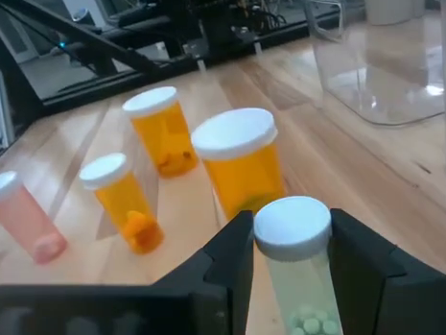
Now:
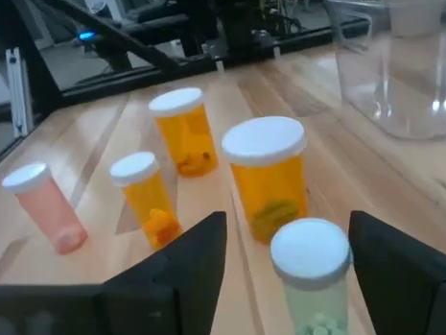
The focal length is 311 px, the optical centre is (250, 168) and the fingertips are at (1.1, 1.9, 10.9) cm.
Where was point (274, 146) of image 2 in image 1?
[245, 137]
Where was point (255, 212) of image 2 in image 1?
[232, 207]
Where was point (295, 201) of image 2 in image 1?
[273, 192]
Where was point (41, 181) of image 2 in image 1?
[12, 191]
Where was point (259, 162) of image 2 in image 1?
[231, 155]
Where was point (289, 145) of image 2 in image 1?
[259, 134]
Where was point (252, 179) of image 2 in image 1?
[226, 173]
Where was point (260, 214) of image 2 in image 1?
[237, 208]
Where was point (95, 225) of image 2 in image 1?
[75, 232]
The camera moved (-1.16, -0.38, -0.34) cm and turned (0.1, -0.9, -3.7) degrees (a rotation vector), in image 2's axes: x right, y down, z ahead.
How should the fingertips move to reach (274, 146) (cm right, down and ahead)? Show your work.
Same point in image 1: (245, 137)
Lens distortion: small
Corrected for the turn = (245, 137) rotated by (-0.1, 0.9, 3.7) degrees = (252, 137)
Shift in x = 252 - 274 = -22 px
Pixels from centre = 252 - 250 = 2 px
Depth = (focal length · move right - pixels from centre · move ahead) / shift = (311 · (-1.16) - 2 · (-0.34)) / (-22) = (-360.76 - (-0.68)) / (-22) = -360.08 / (-22) = 16.4 cm
Right of the camera = (x - centre x) · depth / focal length = (274 - 250) · 16.4 / 311 = 1.3 cm
Down from the camera = (y - centre y) · depth / focal length = (146 - 168) · 16.4 / 311 = -1.2 cm
From the fingertips = (right, down, depth) - fingertips = (1.3, -1.2, 16.4) - (1.1, 1.9, 10.9) = (0.2, -3.1, 5.5) cm
Between the fingers? no
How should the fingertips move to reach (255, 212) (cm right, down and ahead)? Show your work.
Same point in image 1: (232, 207)
Lens distortion: small
Corrected for the turn = (232, 207) rotated by (-0.1, 0.9, 3.7) degrees = (234, 206)
Shift in x = 234 - 255 = -21 px
Pixels from centre = 234 - 250 = -16 px
Depth = (focal length · move right - pixels from centre · move ahead) / shift = (311 · (-1.16) - (-16) · (-0.34)) / (-21) = (-360.76 - 5.44) / (-21) = -366.2 / (-21) = 17.4 cm
Right of the camera = (x - centre x) · depth / focal length = (255 - 250) · 17.4 / 311 = 0.3 cm
Down from the camera = (y - centre y) · depth / focal length = (212 - 168) · 17.4 / 311 = 2.5 cm
From the fingertips = (right, down, depth) - fingertips = (0.3, 2.5, 17.4) - (1.1, 1.9, 10.9) = (-0.8, 0.6, 6.5) cm
Between the fingers? no
